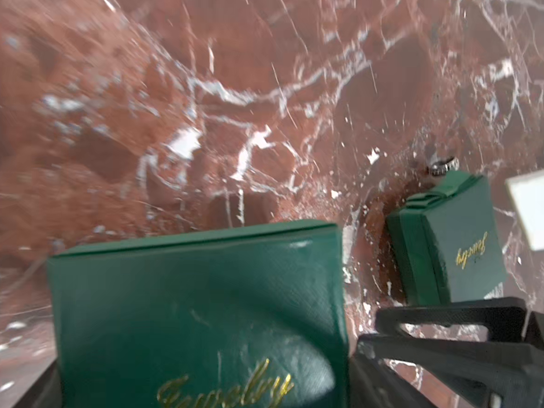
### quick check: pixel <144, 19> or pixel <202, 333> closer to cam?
Pixel <202, 333>

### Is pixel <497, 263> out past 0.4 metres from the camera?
No

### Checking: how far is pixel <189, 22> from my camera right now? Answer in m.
~0.180 metres

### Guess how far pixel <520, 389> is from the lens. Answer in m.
~0.146 metres

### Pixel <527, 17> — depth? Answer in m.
~0.419 metres

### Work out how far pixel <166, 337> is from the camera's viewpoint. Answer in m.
~0.082 metres

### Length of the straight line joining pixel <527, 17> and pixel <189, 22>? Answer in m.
~0.434 metres

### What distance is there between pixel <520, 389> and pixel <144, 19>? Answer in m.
~0.240 metres

